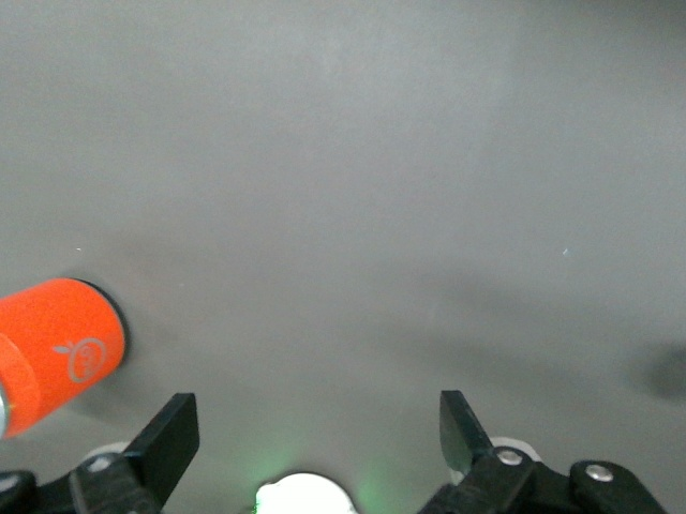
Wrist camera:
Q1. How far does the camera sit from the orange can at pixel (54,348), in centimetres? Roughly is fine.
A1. The depth is 57 cm.

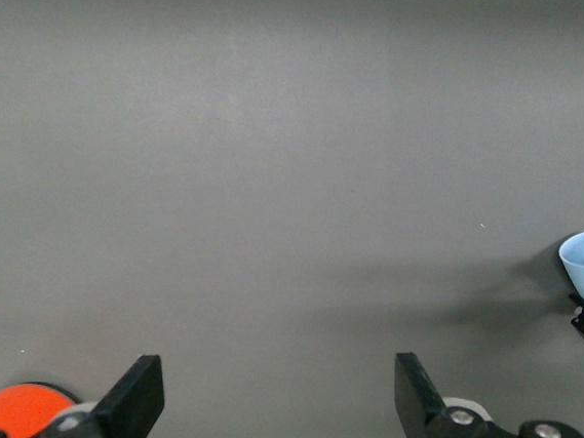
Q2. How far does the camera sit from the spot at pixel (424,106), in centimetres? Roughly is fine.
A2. The depth is 54 cm.

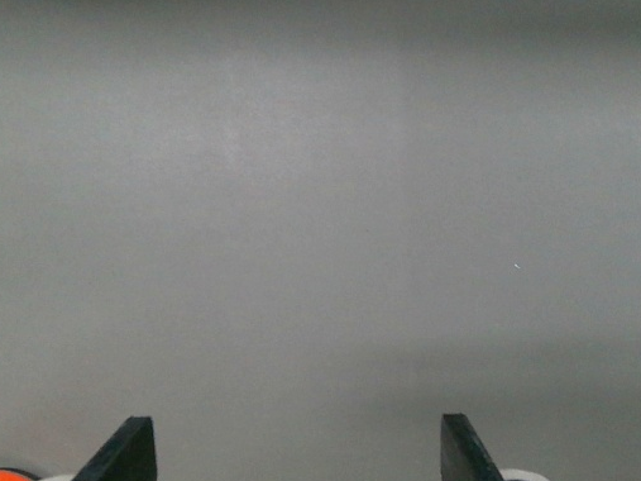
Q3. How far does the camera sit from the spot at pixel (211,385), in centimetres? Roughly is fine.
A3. The depth is 63 cm.

